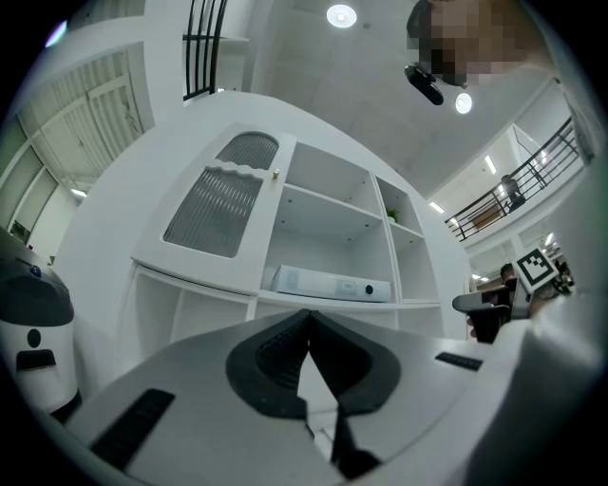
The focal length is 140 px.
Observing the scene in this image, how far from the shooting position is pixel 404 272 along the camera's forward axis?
0.652m

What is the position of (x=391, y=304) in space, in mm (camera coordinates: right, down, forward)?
(250, 178, 361)

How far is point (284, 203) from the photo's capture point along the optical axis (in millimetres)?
480

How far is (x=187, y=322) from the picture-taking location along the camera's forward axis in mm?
361

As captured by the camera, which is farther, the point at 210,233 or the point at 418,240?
the point at 418,240

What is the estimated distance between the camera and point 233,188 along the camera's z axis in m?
0.346

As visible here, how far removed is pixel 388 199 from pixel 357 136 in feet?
11.497

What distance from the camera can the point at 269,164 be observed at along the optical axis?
42.4 centimetres

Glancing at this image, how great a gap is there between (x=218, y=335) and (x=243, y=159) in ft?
1.610

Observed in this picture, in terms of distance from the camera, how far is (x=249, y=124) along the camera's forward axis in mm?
493

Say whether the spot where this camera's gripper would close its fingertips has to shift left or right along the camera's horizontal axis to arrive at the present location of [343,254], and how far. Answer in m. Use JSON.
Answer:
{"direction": "right", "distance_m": 0.174}

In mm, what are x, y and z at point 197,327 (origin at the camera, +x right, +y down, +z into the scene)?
(-357, 279, 368)

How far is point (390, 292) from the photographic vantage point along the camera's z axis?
0.399 metres

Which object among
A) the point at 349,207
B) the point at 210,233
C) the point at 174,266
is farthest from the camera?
the point at 349,207

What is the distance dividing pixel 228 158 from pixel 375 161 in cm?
162.7

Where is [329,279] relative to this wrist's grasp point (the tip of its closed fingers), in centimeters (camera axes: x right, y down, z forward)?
(4.8, 3.4, 22.0)

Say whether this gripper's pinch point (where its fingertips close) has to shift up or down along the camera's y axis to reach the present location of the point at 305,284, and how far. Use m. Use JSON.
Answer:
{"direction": "down", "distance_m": 0.038}

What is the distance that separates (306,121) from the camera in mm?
1345

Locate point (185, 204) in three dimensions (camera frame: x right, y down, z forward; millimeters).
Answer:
(-290, -93, 284)

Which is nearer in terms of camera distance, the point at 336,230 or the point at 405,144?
the point at 336,230

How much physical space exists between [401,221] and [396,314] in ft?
1.702

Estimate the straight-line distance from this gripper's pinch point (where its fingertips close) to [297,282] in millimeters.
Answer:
197

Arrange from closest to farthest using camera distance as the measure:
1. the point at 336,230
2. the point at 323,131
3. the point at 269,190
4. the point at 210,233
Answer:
the point at 210,233
the point at 269,190
the point at 336,230
the point at 323,131

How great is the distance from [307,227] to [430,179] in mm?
5157

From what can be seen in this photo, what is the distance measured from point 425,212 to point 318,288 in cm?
177.1

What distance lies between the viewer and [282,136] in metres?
0.518

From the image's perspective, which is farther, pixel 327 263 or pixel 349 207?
pixel 327 263
